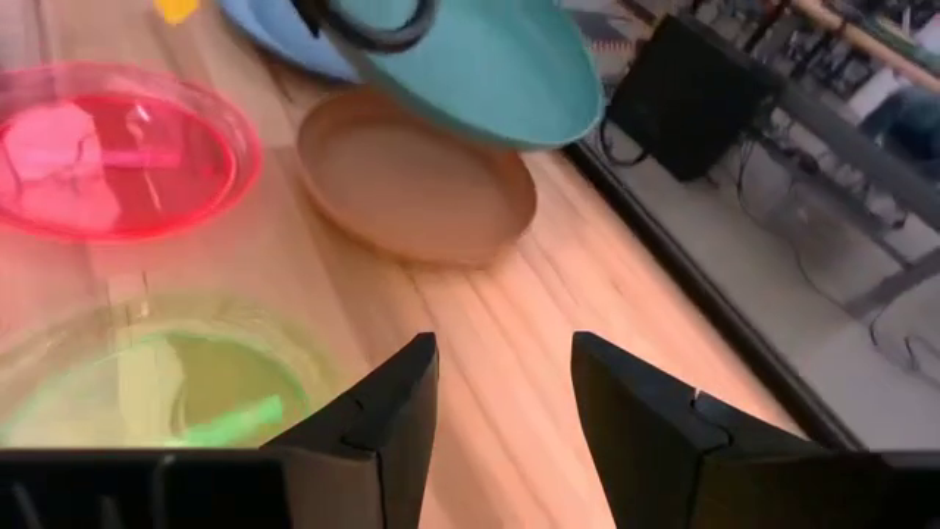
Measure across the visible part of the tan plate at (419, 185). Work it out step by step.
Actual size: about 18.0 cm
Edges: (297, 135), (522, 233)
Apparent size = sqrt((522 - 297)^2 + (233 - 135)^2) = 245 px
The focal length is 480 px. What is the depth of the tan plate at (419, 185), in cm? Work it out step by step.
Depth = focal length * actual size / apparent size = 480 * 18.0 / 245 = 35.3 cm
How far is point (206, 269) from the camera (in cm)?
26.1
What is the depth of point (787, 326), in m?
1.86
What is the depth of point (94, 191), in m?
0.27
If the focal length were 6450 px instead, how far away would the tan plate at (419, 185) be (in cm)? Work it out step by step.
Depth = focal length * actual size / apparent size = 6450 * 18.0 / 245 = 473.9 cm
